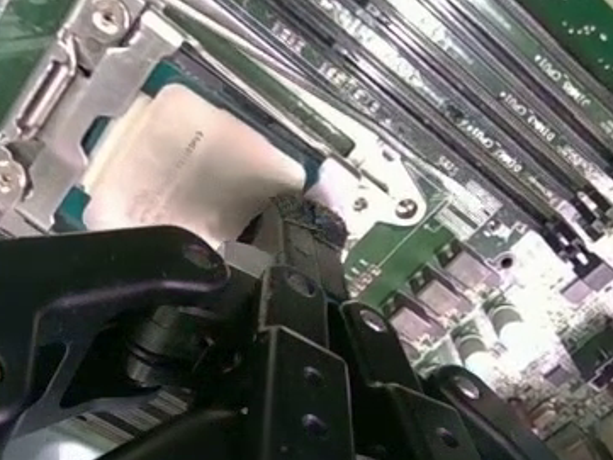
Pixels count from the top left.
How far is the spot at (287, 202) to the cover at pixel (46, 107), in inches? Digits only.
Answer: 2.3
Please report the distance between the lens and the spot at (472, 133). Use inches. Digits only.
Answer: 6.3
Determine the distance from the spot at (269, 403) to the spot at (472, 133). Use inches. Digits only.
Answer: 4.0
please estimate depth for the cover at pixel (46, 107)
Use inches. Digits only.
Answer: 5.7
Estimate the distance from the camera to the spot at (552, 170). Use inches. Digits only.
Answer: 6.6
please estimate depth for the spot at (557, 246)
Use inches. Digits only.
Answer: 6.5
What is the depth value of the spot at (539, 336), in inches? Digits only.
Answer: 7.6
